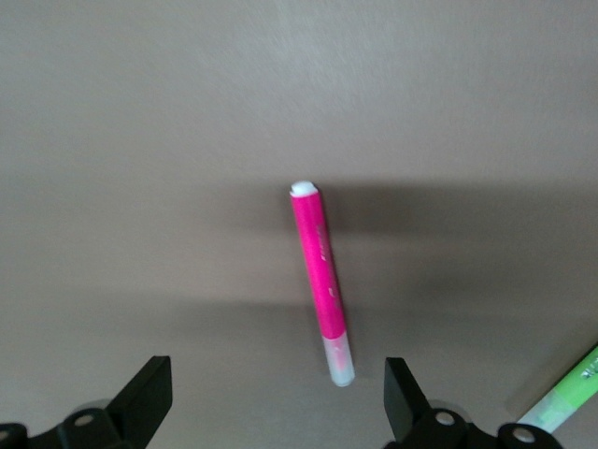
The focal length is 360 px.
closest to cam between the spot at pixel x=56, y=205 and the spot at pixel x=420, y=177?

the spot at pixel x=420, y=177

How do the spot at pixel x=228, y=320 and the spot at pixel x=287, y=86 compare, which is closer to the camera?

the spot at pixel x=287, y=86

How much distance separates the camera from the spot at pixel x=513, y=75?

185 mm

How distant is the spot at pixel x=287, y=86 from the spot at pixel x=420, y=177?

90 mm

